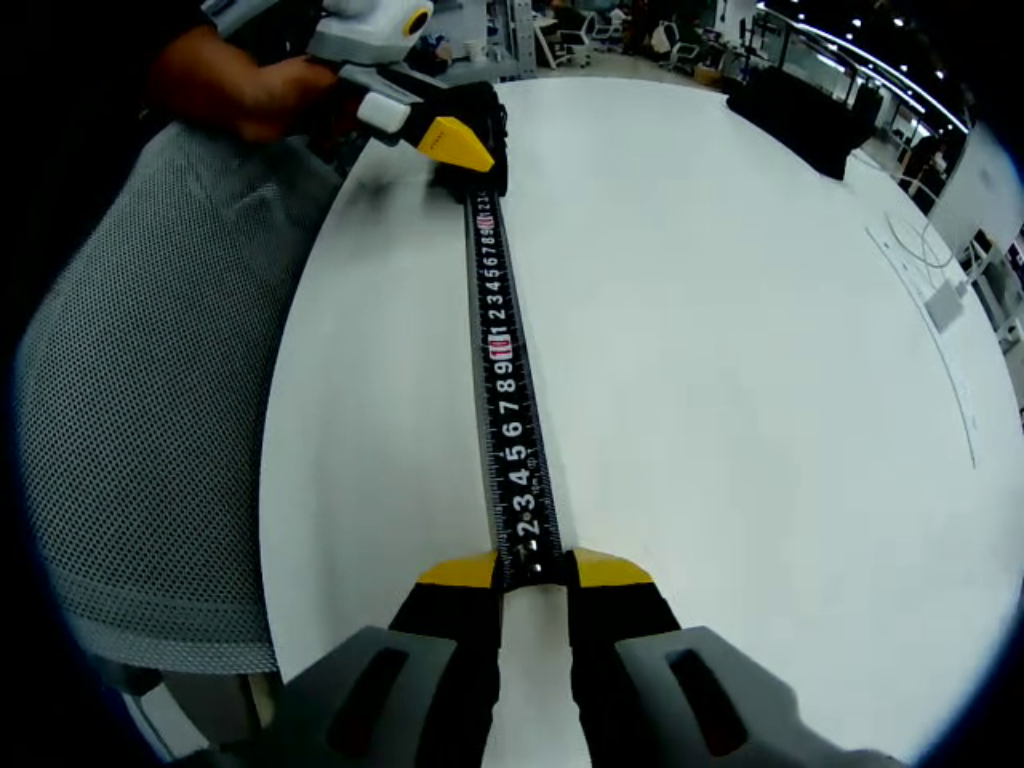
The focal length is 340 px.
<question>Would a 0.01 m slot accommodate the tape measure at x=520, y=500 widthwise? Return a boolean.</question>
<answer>false</answer>
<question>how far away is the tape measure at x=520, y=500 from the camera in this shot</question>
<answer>12.1 cm</answer>
